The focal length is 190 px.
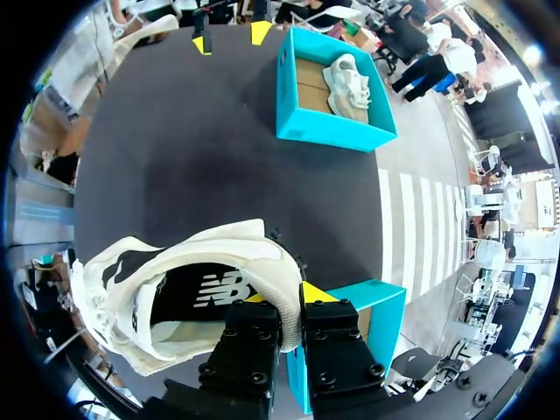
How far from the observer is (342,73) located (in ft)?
1.373

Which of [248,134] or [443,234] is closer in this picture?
[248,134]

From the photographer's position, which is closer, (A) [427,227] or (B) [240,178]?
(B) [240,178]

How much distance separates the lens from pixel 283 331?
8.4 centimetres

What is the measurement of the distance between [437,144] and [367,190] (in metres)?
2.809

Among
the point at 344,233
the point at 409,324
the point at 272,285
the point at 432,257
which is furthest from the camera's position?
the point at 432,257

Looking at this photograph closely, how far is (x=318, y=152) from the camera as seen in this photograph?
18.97 inches

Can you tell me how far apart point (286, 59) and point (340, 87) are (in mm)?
185

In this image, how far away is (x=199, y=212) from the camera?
380 millimetres

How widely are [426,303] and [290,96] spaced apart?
279.4cm

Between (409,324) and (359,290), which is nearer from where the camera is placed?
(359,290)

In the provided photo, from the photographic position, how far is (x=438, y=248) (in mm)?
1925

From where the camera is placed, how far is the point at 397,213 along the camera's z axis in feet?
5.337

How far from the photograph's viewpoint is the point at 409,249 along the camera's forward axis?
167.5 cm

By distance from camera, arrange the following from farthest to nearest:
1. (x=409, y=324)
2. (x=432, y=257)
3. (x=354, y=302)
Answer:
(x=432, y=257) > (x=409, y=324) > (x=354, y=302)

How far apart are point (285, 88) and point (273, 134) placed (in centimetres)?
12.6

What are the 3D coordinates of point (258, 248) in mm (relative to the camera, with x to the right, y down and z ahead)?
(-19, 19, 100)

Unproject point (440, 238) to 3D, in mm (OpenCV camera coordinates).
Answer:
(2071, 323, 1950)

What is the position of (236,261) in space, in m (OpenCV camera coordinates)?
(-0.028, 0.023, 0.089)

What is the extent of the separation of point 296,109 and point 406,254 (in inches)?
74.69

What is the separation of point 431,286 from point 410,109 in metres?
2.520

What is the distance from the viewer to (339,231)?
0.489 metres

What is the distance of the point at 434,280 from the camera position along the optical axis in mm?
1885
